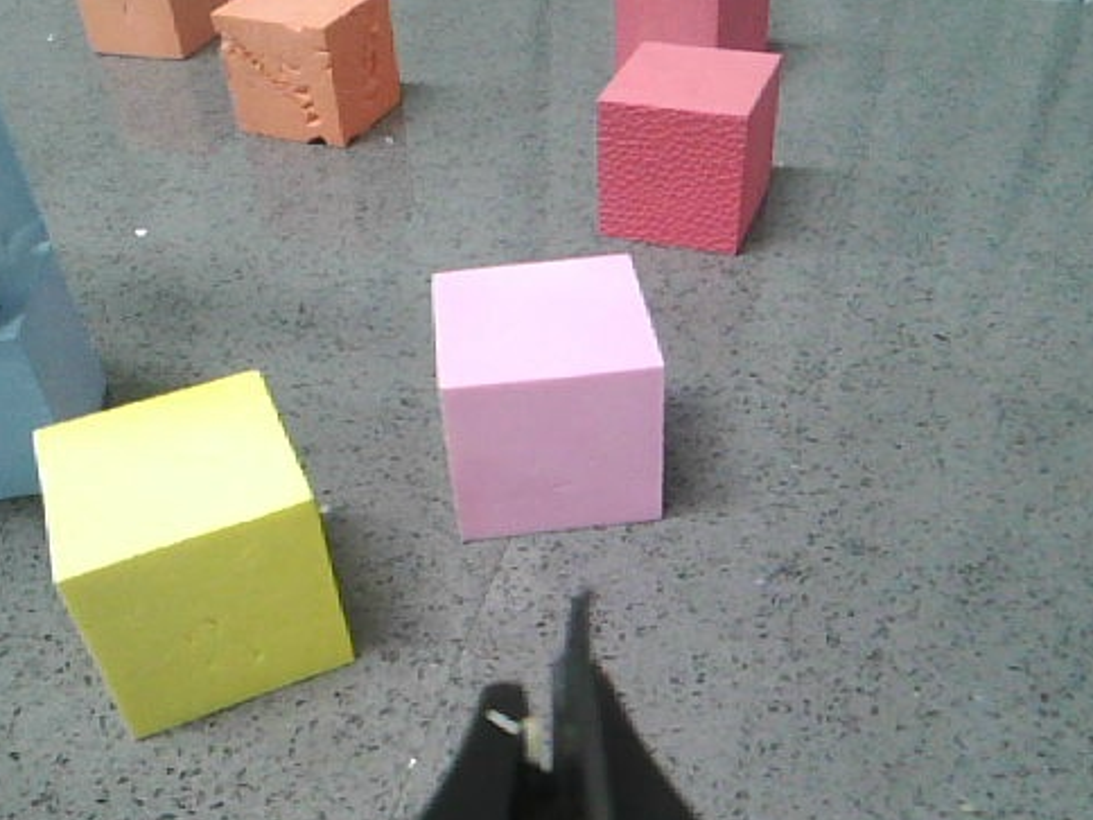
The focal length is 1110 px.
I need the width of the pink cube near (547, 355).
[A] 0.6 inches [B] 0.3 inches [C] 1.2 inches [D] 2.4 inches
[D] 2.4 inches
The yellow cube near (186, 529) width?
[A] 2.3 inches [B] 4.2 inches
[A] 2.3 inches
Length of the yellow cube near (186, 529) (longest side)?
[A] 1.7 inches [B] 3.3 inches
[B] 3.3 inches
